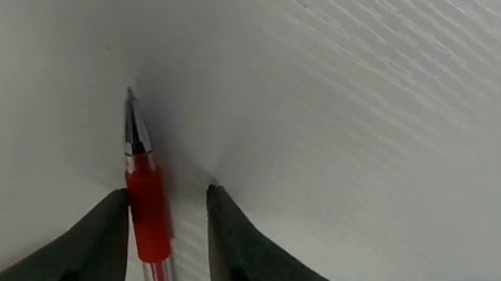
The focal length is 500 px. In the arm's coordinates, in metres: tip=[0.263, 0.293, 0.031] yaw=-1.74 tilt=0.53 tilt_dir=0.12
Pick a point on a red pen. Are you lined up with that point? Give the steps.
Red pen: pixel (145, 179)
Going straight down, the gripper lands at: (167, 198)
Offset right in the picture ~ -0.006 m
Offset up in the picture ~ 0.007 m
Picture right, in the arm's axes = (cos(yaw), sin(yaw)) = (cos(-1.74), sin(-1.74)) = (-0.168, -0.986)
Picture up, in the arm's axes = (-sin(yaw), cos(yaw)) = (0.986, -0.168)
Move = offset right * picture right + offset up * picture up = -0.006 * (-0.168, -0.986) + 0.007 * (0.986, -0.168) = (0.008, 0.005) m
Goal = tip + move = (0.263, 0.293) + (0.008, 0.005) = (0.271, 0.298) m
Length of the move = sqrt(0.008**2 + 0.005**2) = 0.009 m
Lined up (within 0.02 m)? 0.009 < 0.02, so yes
